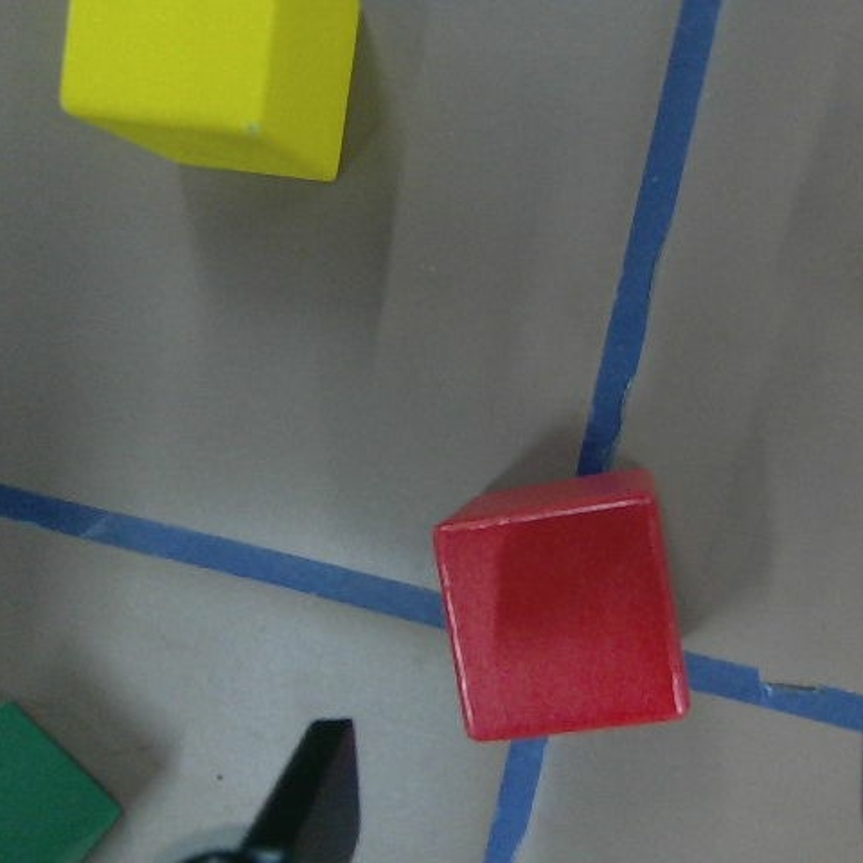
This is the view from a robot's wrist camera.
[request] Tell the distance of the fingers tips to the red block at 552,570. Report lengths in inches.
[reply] approx. 1.3 in
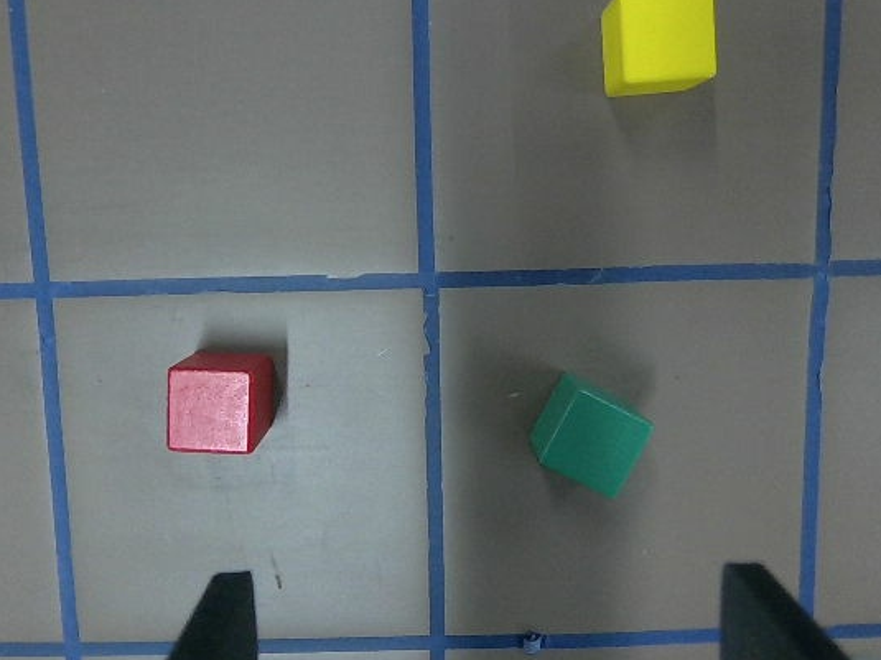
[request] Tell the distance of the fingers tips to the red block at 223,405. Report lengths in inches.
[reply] approx. 11.7 in
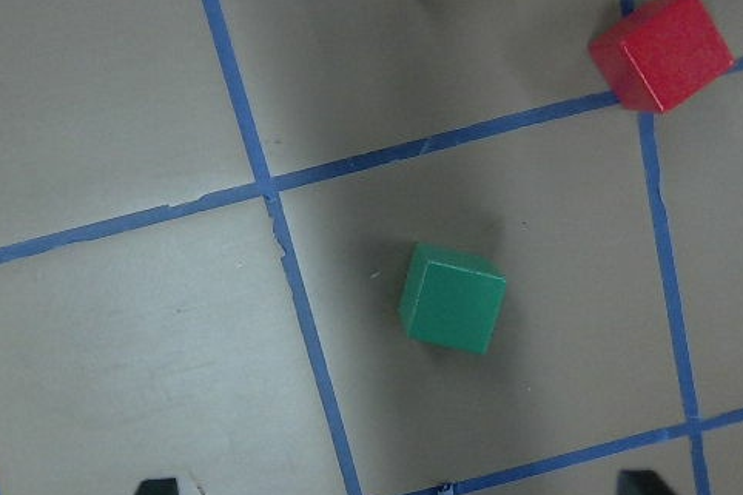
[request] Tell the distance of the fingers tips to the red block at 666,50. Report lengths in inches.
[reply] approx. 12.8 in
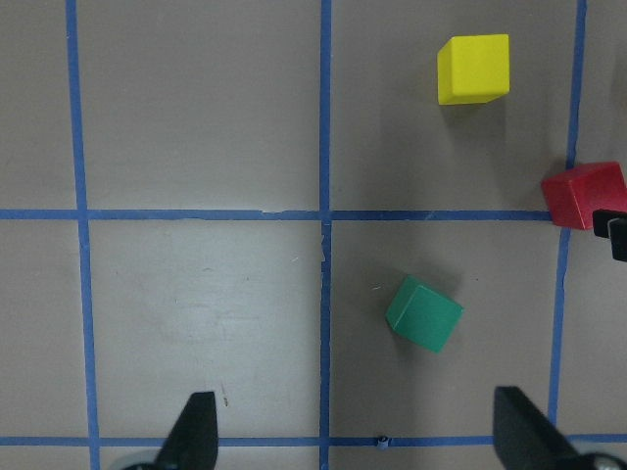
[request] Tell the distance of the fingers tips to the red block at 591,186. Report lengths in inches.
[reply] approx. 13.7 in
